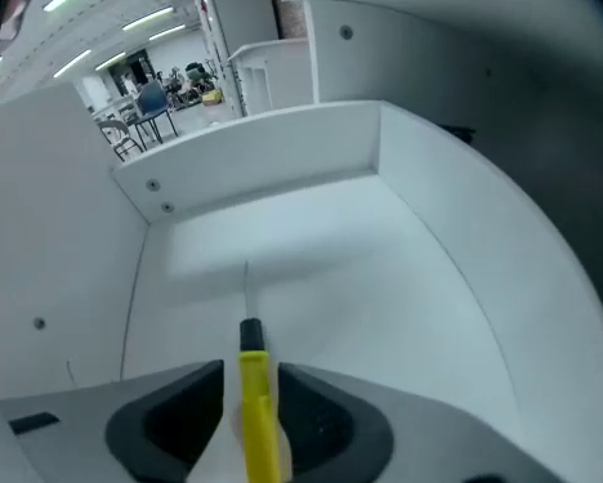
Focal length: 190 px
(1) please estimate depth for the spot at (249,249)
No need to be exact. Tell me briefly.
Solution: The spot at (249,249) lies at roughly 6 in from the camera.
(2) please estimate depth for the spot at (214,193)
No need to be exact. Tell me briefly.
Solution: The spot at (214,193) lies at roughly 8 in from the camera.
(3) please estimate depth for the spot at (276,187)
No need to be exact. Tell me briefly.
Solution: The spot at (276,187) lies at roughly 8 in from the camera.
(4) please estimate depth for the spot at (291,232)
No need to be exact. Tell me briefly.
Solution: The spot at (291,232) lies at roughly 7 in from the camera.
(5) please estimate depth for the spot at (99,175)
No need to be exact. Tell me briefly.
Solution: The spot at (99,175) lies at roughly 5 in from the camera.
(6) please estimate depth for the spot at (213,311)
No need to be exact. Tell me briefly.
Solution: The spot at (213,311) lies at roughly 5 in from the camera.
